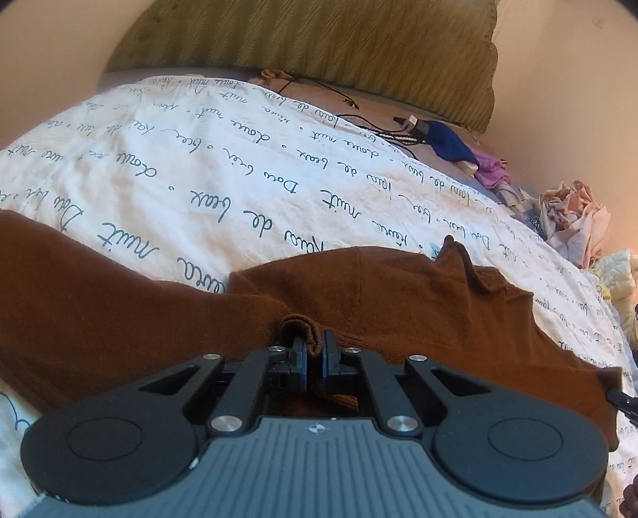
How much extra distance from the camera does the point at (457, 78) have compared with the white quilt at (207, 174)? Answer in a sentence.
Depth difference is 0.950 m.
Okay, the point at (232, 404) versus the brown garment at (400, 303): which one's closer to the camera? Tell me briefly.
Looks like the point at (232, 404).
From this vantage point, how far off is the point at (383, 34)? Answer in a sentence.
It's roughly 0.807 m from the lens.
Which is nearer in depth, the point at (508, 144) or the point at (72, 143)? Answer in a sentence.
The nearer one is the point at (72, 143).
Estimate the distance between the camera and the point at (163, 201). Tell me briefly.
Estimated at 0.198 m.
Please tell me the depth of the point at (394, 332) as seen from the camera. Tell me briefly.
0.218 m, roughly.
